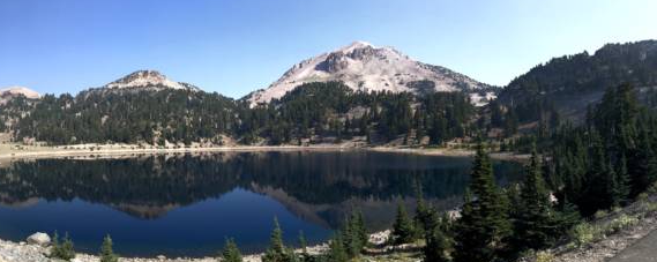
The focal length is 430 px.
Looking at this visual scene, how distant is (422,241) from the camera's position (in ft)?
160

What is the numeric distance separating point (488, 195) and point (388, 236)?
21.7 m

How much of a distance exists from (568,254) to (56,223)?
70.2 metres

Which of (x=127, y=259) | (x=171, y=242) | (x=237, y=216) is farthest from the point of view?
(x=237, y=216)

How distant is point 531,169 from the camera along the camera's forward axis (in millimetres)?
45886

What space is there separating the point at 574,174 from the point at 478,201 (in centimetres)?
3584

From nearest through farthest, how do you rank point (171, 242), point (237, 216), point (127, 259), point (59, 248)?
point (59, 248) → point (127, 259) → point (171, 242) → point (237, 216)

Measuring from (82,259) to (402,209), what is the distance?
33.1 meters

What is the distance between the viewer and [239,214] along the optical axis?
75997mm

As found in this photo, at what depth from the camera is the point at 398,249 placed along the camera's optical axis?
46539 mm

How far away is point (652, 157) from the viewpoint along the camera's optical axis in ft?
168

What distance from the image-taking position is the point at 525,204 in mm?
31697

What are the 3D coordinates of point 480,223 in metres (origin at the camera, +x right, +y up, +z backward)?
(10.82, -6.70, -32.76)

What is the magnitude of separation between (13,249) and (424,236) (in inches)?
1586

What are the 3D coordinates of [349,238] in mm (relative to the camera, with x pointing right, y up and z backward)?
(1887, -10614, -43164)

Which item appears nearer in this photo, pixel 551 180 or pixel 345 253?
pixel 345 253

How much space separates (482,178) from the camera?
112 ft

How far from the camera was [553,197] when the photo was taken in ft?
231

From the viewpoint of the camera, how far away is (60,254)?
34980 millimetres

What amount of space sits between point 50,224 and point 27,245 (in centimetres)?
2228

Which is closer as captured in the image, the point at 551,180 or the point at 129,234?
the point at 129,234

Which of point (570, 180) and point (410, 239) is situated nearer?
point (410, 239)

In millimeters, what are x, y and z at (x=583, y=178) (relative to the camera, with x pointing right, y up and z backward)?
(30521, -5805, -56563)
